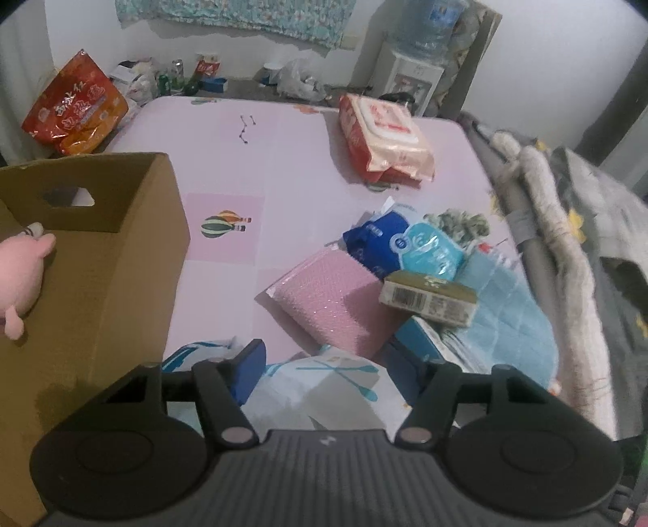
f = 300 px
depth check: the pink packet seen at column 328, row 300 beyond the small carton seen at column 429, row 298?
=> yes
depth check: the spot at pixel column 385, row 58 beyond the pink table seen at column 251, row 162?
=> yes
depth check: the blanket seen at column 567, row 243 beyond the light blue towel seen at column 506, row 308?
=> yes
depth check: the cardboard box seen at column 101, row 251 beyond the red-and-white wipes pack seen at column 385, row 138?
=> no
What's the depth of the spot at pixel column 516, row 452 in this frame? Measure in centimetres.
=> ~4.8 centimetres
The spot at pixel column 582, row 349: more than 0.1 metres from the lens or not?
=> yes
